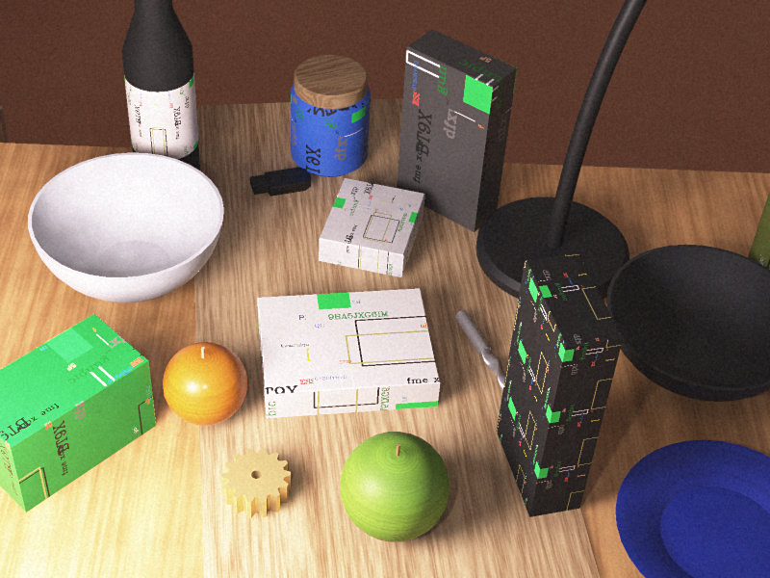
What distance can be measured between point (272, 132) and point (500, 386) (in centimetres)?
38.1

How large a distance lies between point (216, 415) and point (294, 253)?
217 millimetres

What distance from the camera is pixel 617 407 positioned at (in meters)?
1.05

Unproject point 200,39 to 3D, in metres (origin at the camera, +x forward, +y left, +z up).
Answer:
(2.785, 0.390, 0.527)

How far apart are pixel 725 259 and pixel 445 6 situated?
1917 millimetres

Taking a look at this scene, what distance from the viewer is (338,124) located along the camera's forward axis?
1.18 metres

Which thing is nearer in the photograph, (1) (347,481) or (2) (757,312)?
(1) (347,481)

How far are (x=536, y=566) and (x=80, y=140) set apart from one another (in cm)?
180.1

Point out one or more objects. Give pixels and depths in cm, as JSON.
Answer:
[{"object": "jar", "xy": [330, 116], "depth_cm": 117.5}]

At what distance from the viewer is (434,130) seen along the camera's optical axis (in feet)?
3.75

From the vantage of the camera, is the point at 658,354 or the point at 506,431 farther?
the point at 658,354

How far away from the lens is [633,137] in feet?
8.58

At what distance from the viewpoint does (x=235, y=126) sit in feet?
4.20

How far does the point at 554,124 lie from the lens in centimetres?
263.3

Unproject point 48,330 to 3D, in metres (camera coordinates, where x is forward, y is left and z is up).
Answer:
(1.077, 0.275, -0.034)

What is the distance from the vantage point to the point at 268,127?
128.1 centimetres

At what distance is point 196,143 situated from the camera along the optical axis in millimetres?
1190

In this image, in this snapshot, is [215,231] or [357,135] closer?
[215,231]
